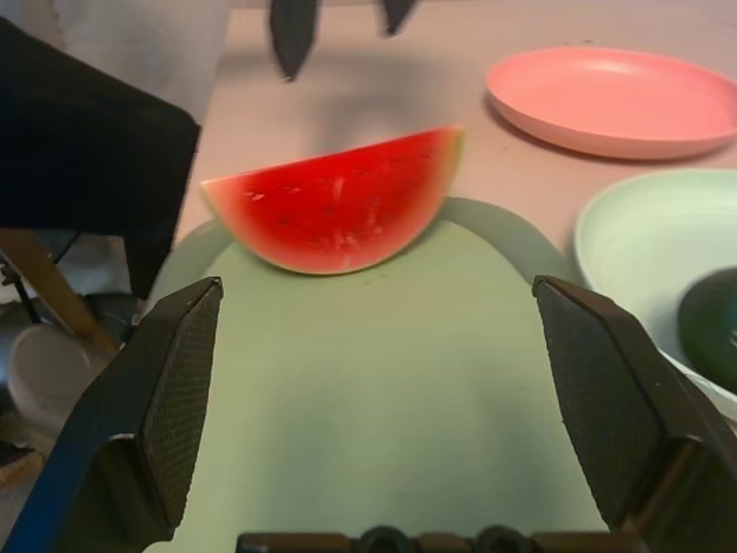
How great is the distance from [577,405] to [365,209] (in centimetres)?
16.7

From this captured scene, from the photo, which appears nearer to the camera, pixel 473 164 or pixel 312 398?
pixel 312 398

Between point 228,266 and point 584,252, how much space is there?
16.8cm

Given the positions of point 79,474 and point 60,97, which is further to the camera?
point 60,97

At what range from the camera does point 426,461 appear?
19.1cm

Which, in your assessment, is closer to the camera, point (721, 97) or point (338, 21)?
point (721, 97)

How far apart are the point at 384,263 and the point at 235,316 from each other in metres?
0.08

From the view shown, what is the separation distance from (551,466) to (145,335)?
152 millimetres

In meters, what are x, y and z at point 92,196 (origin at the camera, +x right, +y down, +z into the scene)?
(-0.257, -0.074, 0.491)

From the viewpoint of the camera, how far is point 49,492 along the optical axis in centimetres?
6.8

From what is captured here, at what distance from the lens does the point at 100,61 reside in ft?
3.02

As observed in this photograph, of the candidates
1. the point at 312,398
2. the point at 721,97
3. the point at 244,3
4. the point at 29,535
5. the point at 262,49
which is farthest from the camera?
the point at 244,3

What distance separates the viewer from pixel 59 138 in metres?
0.46

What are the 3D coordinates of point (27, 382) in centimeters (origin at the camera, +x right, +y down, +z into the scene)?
(-27.4, 8.6, 42.2)

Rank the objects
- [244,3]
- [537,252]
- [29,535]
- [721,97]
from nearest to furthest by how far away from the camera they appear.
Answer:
1. [29,535]
2. [537,252]
3. [721,97]
4. [244,3]

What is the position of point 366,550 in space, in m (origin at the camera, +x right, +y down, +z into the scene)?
(0.000, 0.030, 0.060)

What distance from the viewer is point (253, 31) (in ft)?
1.88

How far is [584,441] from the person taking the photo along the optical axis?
4.12 inches

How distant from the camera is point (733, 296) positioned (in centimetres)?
19.9

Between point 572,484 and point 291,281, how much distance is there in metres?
0.14

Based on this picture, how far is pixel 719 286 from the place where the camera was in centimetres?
20.4

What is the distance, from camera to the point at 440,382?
216 mm

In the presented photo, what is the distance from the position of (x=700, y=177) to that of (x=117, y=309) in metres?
1.10
